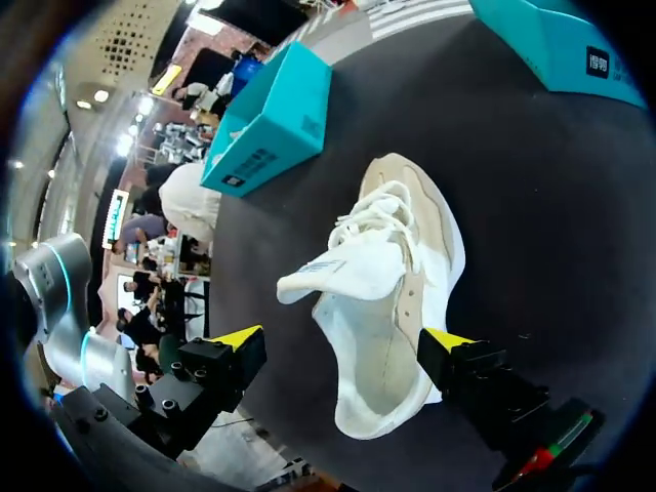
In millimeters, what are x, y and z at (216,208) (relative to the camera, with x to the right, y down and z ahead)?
(-651, -225, 969)

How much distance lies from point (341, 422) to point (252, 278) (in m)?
0.405

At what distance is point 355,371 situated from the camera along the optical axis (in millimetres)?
176

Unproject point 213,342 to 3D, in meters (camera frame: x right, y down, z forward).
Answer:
(-0.056, 0.039, 0.075)

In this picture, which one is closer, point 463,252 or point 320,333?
point 463,252

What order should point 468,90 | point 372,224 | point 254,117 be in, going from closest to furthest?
point 372,224
point 468,90
point 254,117

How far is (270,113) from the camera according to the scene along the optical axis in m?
0.277

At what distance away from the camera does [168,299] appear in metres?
0.924

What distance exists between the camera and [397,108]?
0.282 meters

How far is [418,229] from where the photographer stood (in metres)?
0.179

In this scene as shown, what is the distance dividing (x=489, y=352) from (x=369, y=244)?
0.103 m

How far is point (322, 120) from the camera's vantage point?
0.376 metres

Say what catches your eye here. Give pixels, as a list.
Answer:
- shoe [395, 309]

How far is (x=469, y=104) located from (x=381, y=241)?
0.249 metres

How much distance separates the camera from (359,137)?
0.323 metres

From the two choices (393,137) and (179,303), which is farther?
(179,303)

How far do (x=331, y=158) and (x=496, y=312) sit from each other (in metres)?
0.341

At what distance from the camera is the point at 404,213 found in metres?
0.174
